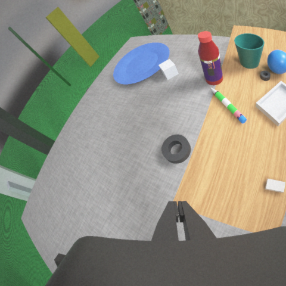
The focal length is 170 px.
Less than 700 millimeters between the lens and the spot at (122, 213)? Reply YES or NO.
YES

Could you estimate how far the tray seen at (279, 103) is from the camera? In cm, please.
30.7 centimeters

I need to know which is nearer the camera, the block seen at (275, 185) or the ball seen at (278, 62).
the block

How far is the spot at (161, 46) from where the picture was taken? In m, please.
0.569 meters

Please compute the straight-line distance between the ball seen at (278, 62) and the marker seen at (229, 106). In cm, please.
18.1 centimeters

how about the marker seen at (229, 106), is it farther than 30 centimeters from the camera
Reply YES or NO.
YES

